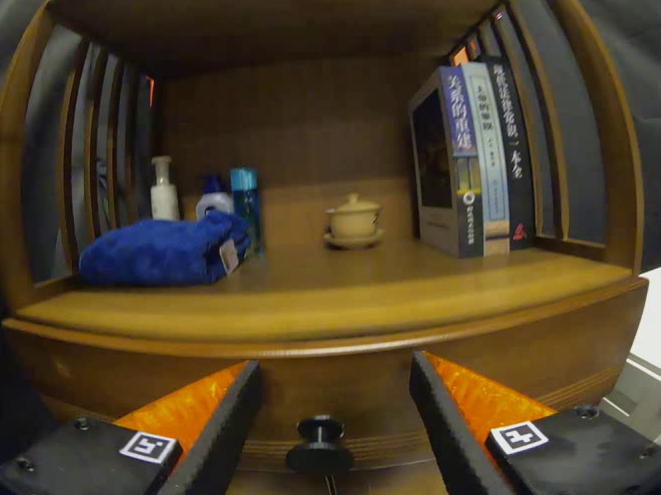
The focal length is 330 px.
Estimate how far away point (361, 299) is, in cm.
23.1
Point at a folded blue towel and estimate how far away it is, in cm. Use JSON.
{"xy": [163, 250], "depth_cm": 28.9}
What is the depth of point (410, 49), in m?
0.480
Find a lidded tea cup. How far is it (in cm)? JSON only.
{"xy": [352, 220], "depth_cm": 44.7}
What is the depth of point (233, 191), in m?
0.470
